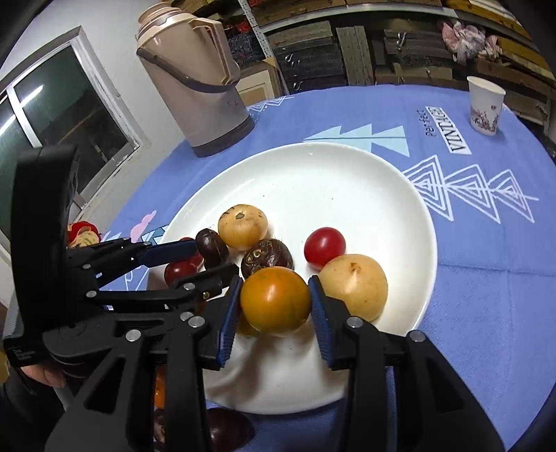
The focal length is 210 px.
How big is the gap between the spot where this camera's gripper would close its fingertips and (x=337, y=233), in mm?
59

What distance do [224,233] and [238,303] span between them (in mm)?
94

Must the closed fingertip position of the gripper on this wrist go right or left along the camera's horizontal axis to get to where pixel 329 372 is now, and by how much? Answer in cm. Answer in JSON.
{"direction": "right", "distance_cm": 3.1}

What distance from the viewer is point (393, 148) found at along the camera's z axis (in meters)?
0.23

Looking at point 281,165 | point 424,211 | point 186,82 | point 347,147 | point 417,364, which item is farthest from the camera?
point 186,82

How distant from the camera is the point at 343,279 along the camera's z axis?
0.362ft

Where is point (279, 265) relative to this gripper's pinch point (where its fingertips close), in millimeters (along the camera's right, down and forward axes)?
(2, -10, 24)

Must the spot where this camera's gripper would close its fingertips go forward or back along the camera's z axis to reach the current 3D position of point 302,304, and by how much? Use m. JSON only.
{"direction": "back", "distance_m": 0.032}

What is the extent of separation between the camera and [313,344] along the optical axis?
127mm

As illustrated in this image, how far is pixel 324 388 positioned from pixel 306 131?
35.3 cm

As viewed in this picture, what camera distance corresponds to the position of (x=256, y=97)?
3.800ft

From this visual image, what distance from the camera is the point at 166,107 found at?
1.18 metres

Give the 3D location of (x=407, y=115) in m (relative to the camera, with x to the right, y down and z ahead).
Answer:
(0.226, -0.192, 0.274)

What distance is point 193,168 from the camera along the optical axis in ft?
1.35

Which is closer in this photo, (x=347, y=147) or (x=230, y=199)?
(x=347, y=147)

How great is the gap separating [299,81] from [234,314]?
1.39 metres

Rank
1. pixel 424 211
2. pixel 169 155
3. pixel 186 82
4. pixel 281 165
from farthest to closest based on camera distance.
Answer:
1. pixel 169 155
2. pixel 186 82
3. pixel 281 165
4. pixel 424 211

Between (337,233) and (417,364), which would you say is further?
(337,233)

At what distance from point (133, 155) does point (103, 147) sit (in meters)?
0.26

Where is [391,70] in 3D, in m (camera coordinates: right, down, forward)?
(0.701, -0.957, 0.873)

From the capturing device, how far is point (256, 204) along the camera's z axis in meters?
0.24

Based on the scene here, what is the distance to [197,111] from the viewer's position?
13.82 inches

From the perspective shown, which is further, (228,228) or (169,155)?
(169,155)

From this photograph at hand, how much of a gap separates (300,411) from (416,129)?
1.171 feet

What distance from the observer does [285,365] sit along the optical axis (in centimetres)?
12.2

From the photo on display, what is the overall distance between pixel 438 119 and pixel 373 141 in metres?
0.15

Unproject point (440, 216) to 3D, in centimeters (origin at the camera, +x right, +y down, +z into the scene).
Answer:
(15.2, -1.1, 15.3)
